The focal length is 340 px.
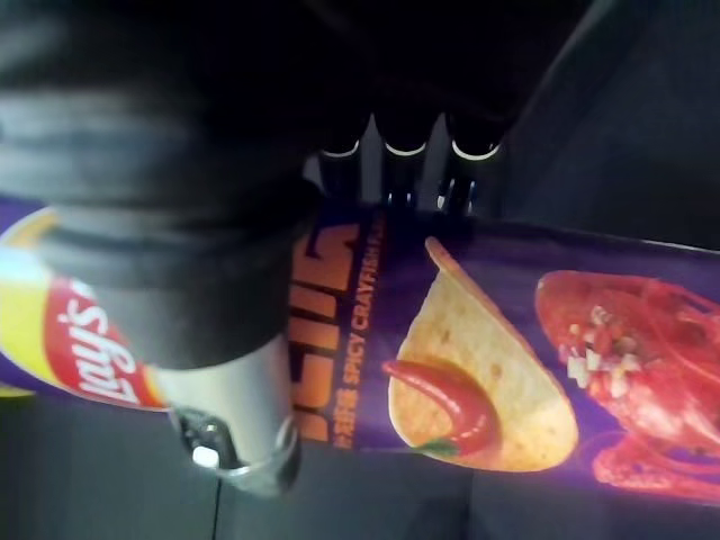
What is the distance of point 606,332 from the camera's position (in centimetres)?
8.1

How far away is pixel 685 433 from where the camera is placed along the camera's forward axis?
0.079m

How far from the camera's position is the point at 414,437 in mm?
86

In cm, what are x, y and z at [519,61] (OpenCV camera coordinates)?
(3.4, -4.5, 6.8)

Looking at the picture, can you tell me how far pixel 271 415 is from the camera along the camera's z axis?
0.071 metres

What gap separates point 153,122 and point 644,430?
0.379 feet

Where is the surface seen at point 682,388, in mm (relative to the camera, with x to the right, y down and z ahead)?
(77, 24, 78)

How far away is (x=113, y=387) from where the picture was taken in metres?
0.092

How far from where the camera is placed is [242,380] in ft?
0.211

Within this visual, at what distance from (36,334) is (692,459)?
168mm

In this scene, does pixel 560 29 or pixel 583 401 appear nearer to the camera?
pixel 560 29

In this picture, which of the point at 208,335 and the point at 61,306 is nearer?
the point at 208,335

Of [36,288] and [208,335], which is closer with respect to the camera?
[208,335]

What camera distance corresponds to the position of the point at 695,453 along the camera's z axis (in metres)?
0.080

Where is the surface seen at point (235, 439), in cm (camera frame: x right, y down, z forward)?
(-2.4, 3.2, 7.0)

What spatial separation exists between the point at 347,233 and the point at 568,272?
57 mm

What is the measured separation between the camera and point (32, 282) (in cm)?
8.5

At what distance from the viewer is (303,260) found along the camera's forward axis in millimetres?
88

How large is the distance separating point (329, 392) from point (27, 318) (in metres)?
0.080

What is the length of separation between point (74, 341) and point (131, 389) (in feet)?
0.062

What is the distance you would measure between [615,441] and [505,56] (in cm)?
9.2
